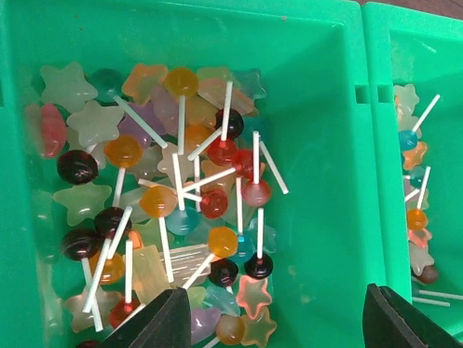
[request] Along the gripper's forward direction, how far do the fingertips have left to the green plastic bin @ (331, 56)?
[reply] roughly 0.072 meters
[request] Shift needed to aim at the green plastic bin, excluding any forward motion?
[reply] 0.020 meters to the right, then 0.054 meters up
